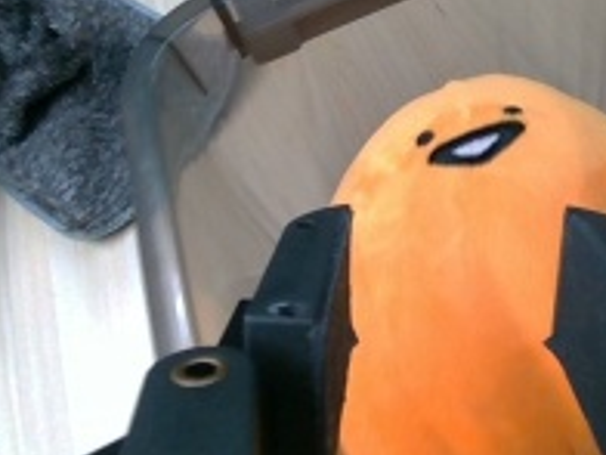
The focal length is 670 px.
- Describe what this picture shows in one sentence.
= An orange plush toy with a small face sits between the black jaws of a gripper, beside a clear-sided object and a fluffy dark grey mat or rug on a light wood-look surface.
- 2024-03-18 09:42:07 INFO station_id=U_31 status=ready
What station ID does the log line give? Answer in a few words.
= U_31
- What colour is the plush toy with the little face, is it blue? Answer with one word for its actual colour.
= Orange
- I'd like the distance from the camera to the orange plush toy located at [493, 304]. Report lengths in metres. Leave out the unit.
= 0.16
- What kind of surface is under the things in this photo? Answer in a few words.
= A light wood-look floor
